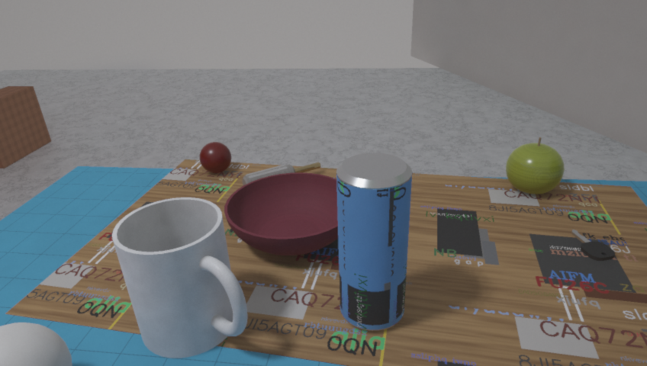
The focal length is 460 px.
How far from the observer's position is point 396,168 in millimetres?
314

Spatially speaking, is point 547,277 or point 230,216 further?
point 230,216

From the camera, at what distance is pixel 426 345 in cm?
34.6

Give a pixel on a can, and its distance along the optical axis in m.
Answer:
(373, 239), 0.317 m

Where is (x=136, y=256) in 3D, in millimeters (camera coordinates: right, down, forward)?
(-124, 49, 303)

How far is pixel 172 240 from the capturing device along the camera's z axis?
1.252ft

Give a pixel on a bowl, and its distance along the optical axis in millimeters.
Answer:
(285, 213), 516 millimeters

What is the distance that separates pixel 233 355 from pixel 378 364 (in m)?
0.109

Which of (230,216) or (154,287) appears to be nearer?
(154,287)

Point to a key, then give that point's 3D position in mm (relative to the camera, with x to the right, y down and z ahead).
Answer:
(594,248), at (261, 64, 440)

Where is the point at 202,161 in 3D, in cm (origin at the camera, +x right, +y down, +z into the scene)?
(-16.1, -2.9, 60.9)

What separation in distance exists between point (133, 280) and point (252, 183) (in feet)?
0.682

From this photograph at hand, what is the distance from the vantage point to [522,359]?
33.2cm

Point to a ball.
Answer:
(215, 157)

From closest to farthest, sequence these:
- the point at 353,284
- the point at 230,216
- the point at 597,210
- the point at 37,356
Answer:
the point at 37,356, the point at 353,284, the point at 230,216, the point at 597,210

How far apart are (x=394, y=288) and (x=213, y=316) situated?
13.7 centimetres

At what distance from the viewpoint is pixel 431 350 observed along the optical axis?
1.123ft

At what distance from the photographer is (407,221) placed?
32.7 centimetres

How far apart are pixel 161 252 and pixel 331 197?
9.45 inches

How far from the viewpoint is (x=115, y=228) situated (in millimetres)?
331

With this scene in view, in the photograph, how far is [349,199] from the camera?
31.1 centimetres
